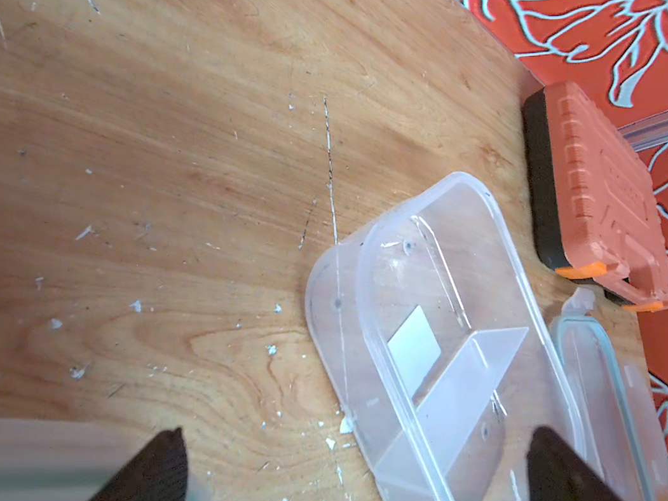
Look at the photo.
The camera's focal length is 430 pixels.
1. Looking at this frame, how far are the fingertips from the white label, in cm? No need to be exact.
18
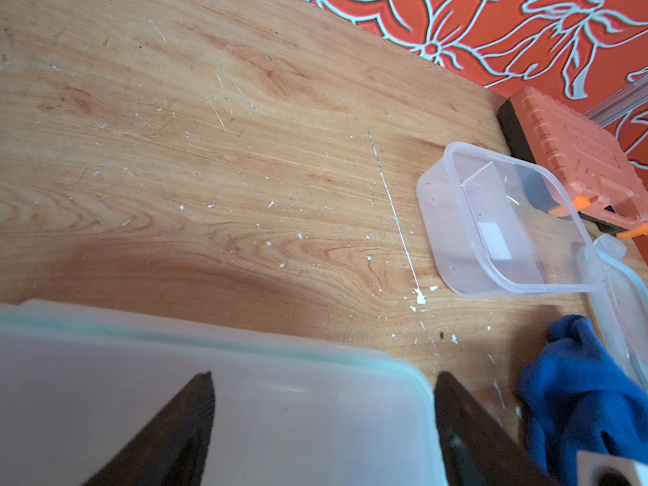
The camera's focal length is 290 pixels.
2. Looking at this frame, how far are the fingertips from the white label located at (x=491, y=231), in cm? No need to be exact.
33
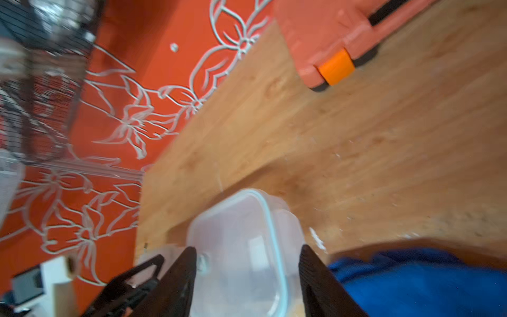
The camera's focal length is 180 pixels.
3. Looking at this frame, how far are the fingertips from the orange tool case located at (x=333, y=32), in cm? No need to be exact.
26
